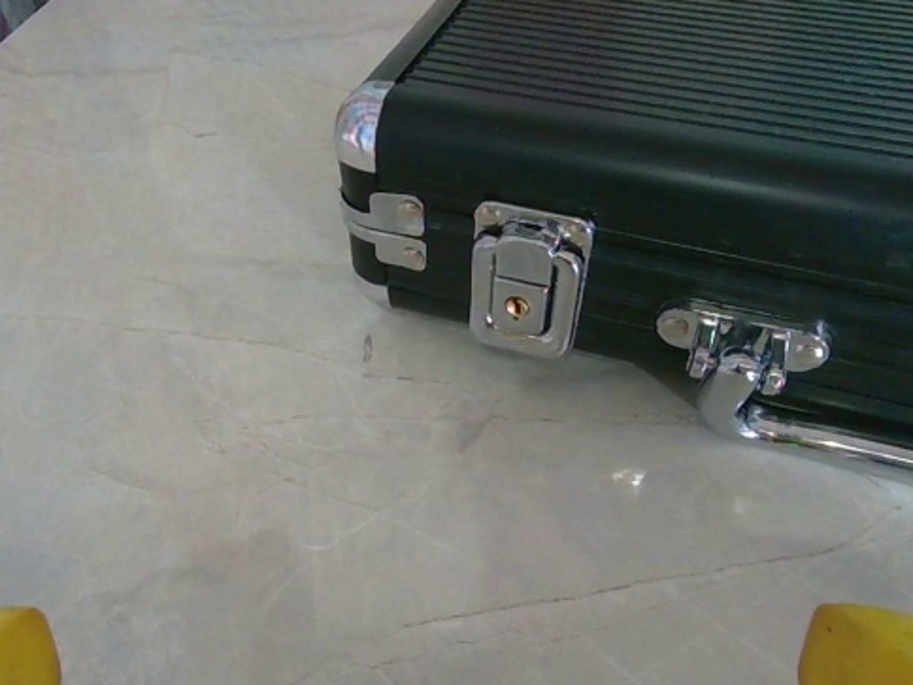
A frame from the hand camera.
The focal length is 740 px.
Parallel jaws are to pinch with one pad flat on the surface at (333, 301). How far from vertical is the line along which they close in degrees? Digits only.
0

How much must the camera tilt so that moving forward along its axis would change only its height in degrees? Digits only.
43

